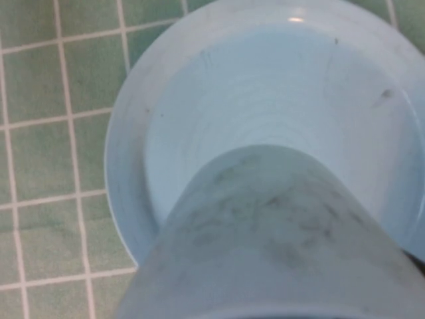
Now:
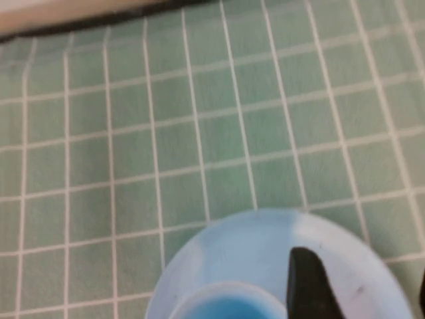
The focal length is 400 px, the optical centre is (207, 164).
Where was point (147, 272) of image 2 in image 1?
[108, 82]
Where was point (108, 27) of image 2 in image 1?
out of view
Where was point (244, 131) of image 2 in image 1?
out of view
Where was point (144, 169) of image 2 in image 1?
out of view
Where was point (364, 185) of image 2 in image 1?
out of view
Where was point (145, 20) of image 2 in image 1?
out of view
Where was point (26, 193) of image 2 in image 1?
out of view
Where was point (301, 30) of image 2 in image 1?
out of view
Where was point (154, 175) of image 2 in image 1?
out of view
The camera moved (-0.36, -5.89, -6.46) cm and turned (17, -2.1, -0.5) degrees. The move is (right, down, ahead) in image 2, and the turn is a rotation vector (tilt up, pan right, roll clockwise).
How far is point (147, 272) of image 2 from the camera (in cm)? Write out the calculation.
Same point in image 1: (108, 82)
Lens distortion: small
Corrected for the turn = (108, 82) rotated by (-17, 2.1, 0.5) degrees = (125, 201)
Shift in y = 201 - 272 = -71 px
Pixels from centre = 201 - 164 = 37 px
Depth = (focal length * move down - pixels from centre * move ahead) / shift = (400 * (-5.89) - 37 * (-6.46)) / (-71) = (-2356 - (-239.02)) / (-71) = -2116.98 / (-71) = 29.8 cm
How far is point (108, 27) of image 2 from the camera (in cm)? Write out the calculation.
Same point in image 1: out of view, so can't triangulate
Depth ~ 39.2 cm
